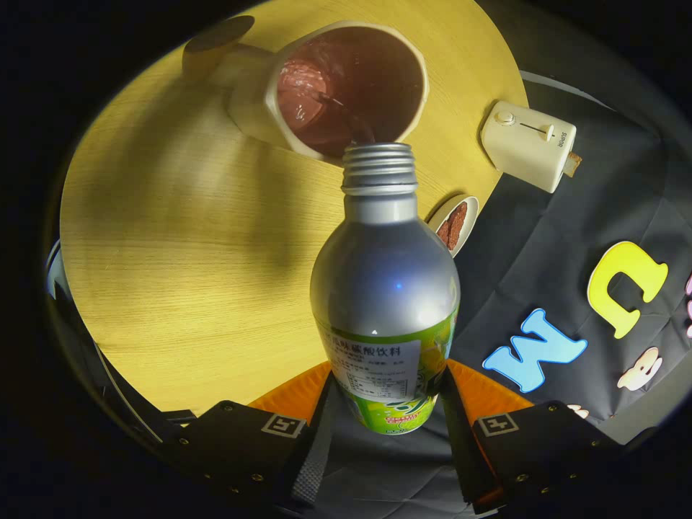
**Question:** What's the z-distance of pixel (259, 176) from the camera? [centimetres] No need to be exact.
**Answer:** Its depth is about 20cm.

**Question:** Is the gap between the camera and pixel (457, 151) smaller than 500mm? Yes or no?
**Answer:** Yes.

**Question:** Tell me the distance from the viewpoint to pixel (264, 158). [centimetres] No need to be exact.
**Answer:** 19cm.

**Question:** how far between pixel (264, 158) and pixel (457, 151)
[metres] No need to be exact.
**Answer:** Roughly 0.34m in a straight line.

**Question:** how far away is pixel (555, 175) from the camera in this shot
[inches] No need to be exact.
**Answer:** Approximately 11in.

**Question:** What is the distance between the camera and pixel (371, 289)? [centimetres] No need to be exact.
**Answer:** It's roughly 8cm from the lens.

